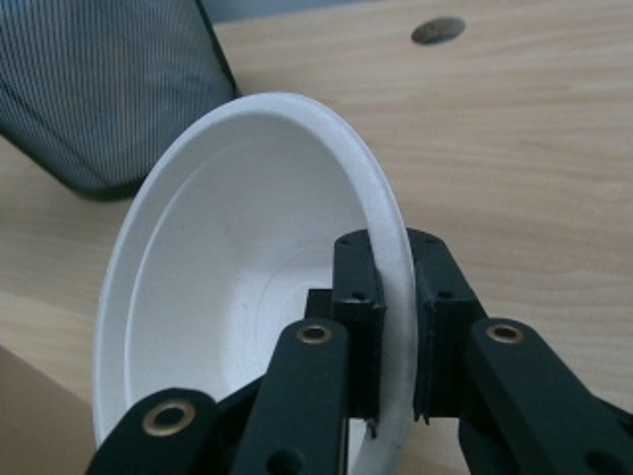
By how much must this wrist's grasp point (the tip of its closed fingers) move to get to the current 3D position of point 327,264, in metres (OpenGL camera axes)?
(-0.012, -0.005, -0.074)

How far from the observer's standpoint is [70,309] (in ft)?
1.039

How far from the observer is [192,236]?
0.669 ft

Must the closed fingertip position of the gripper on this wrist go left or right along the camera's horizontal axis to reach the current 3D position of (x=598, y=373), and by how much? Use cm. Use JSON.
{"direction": "right", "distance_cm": 10.2}

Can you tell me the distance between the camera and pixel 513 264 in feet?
0.709

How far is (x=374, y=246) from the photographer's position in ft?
0.304

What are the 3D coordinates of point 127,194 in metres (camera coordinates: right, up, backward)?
(-0.160, 0.036, -0.379)

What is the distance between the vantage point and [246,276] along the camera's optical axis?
206mm

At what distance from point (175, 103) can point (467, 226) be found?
0.247 meters

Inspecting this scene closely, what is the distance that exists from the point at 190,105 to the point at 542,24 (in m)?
0.297

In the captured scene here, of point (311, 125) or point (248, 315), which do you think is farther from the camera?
point (248, 315)

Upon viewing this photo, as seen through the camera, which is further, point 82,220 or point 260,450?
point 82,220

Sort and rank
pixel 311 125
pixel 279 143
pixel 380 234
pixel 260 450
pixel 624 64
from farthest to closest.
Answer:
1. pixel 624 64
2. pixel 279 143
3. pixel 311 125
4. pixel 380 234
5. pixel 260 450

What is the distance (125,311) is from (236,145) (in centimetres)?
9.2

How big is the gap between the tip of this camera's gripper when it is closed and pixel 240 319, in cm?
11.1

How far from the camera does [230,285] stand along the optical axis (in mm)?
207

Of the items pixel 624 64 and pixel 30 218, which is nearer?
pixel 624 64

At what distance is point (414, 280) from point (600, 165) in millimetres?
211

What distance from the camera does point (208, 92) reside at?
373 mm

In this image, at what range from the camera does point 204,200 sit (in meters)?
0.199

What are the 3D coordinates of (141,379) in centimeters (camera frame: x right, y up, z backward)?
(-7.7, -6.3, -19.6)

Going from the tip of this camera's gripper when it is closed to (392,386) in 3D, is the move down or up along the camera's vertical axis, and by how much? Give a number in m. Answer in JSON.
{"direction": "down", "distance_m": 0.023}

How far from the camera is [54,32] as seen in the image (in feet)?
0.933

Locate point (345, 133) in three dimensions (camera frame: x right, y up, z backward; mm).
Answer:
(8, 27, -113)

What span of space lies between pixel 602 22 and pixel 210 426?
1.303ft

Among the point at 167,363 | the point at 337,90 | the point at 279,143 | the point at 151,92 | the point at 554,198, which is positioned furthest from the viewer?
the point at 337,90

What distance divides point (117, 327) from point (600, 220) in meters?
0.244
